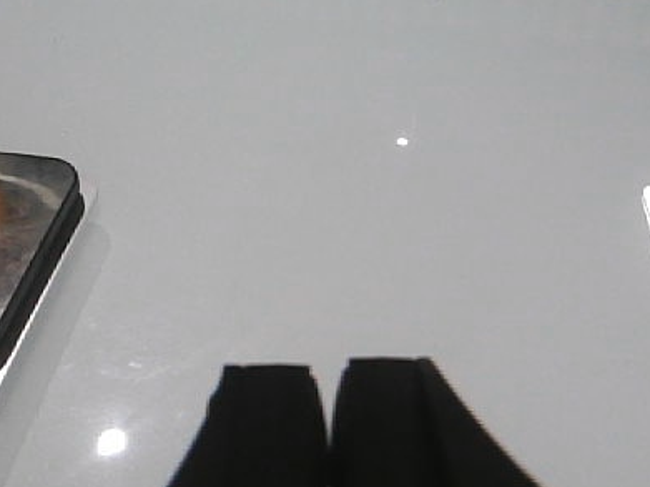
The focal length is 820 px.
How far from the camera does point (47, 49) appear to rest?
0.613 m

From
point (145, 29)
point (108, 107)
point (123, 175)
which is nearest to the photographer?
point (123, 175)

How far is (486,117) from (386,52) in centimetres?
10.5

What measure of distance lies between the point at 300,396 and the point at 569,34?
0.621m

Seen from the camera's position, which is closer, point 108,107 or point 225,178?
point 225,178

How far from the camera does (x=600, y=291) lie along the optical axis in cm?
45.5

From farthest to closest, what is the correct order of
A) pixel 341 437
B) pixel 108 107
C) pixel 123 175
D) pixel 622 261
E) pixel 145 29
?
pixel 145 29, pixel 108 107, pixel 123 175, pixel 622 261, pixel 341 437

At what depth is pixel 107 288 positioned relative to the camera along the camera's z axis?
43.8 centimetres

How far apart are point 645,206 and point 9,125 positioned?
41.2 centimetres

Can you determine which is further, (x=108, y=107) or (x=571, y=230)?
(x=108, y=107)

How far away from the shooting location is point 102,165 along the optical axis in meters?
0.514

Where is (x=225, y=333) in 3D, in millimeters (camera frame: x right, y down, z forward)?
(-51, 46, 421)

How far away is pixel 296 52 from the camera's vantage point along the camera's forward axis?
62.3 cm

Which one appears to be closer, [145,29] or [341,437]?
[341,437]

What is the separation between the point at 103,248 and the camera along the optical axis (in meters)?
0.460

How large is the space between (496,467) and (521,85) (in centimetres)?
55.0

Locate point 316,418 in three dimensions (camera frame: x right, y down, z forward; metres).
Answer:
(-0.001, 0.021, 0.099)

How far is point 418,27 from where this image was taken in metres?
0.657

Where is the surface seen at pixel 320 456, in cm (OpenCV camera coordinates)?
(-0.1, 2.3, 9.2)

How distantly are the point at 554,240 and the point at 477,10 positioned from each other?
0.911ft

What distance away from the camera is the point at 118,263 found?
452 millimetres

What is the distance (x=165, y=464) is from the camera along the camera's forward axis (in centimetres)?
36.7

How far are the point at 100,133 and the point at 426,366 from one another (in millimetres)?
464
